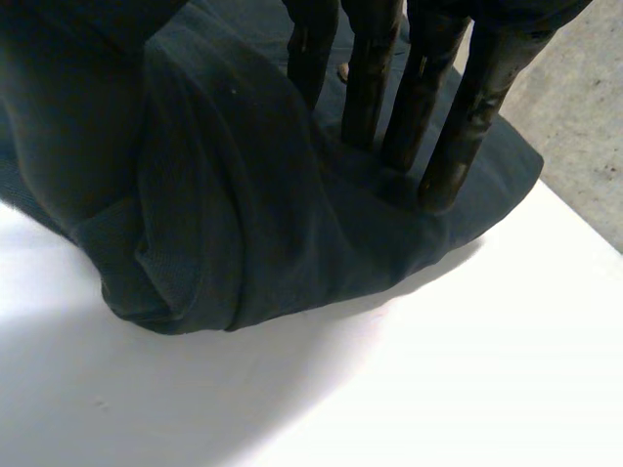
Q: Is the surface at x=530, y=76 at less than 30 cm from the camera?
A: No.
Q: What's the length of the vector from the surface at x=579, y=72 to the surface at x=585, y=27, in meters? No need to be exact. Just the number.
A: 0.07
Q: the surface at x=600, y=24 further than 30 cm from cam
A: Yes.
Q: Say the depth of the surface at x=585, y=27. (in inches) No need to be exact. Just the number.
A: 23
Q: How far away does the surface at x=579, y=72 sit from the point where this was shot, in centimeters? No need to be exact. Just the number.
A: 60
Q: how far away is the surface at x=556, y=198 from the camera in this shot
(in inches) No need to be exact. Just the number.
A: 24
